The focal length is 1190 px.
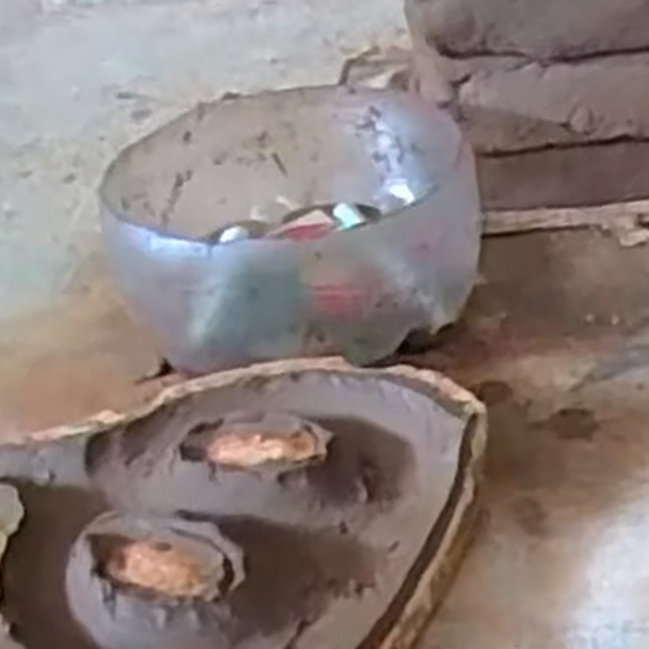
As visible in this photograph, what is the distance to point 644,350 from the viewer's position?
74.8 cm

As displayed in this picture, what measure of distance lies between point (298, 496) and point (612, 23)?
1.314 ft

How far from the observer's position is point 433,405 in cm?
62.3

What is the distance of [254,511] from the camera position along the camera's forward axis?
596mm

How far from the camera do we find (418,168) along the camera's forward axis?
0.829 metres

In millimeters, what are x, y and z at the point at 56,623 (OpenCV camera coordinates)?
(-122, 136, 546)

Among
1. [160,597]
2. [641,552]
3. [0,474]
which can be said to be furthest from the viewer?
[0,474]

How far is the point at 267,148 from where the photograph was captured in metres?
0.894

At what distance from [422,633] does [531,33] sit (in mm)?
423

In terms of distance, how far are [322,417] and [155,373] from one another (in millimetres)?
176

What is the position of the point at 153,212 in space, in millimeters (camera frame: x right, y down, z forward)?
(-121, -79, 852)

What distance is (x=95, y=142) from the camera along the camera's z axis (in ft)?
3.781

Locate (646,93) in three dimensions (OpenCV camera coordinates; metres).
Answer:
(0.224, -0.161, 0.819)

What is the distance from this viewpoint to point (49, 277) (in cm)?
94.6

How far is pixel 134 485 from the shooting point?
0.641 metres

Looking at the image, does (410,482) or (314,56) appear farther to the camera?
(314,56)

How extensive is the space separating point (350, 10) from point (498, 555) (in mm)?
948

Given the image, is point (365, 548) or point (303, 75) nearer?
point (365, 548)

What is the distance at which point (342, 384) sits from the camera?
2.173ft

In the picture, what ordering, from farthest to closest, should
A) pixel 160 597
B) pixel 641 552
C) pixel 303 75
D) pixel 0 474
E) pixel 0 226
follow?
pixel 303 75 > pixel 0 226 > pixel 0 474 > pixel 641 552 > pixel 160 597

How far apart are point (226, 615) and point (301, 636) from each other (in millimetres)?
35

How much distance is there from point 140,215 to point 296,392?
0.238 m

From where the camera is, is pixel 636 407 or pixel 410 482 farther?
pixel 636 407
